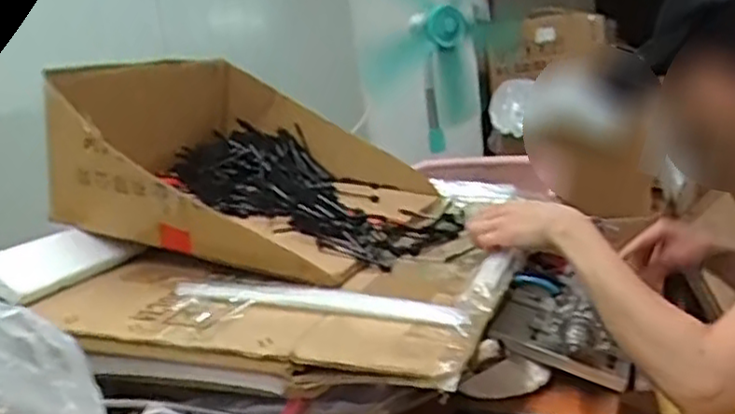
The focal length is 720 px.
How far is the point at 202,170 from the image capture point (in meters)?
1.138

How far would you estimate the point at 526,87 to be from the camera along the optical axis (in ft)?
7.522

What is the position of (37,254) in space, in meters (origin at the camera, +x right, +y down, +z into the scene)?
(-0.395, 0.056, 0.861)

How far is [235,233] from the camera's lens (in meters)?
0.830

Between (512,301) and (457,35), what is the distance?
0.817 meters

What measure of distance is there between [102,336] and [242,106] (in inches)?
24.78

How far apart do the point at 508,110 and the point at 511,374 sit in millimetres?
1573

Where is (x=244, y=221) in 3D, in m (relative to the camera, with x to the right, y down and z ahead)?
(-0.167, 0.020, 0.978)

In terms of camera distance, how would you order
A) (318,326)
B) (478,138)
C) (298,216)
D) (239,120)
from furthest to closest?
(478,138)
(239,120)
(298,216)
(318,326)

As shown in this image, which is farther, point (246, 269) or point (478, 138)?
point (478, 138)

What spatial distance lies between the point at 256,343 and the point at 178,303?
140mm

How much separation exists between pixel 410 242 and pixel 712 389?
406mm

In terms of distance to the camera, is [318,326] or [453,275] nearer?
[318,326]

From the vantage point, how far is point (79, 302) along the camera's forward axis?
0.797 meters

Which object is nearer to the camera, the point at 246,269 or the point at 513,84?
the point at 246,269

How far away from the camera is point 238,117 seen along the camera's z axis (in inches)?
49.85

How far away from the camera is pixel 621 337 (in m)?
0.729

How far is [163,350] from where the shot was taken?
2.291 feet

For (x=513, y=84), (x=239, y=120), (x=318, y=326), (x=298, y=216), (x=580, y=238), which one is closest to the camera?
(x=318, y=326)

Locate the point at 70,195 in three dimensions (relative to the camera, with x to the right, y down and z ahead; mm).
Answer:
(-376, -15, 908)

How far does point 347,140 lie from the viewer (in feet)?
4.069

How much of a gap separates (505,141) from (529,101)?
0.787ft

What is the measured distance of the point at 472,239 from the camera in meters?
0.883
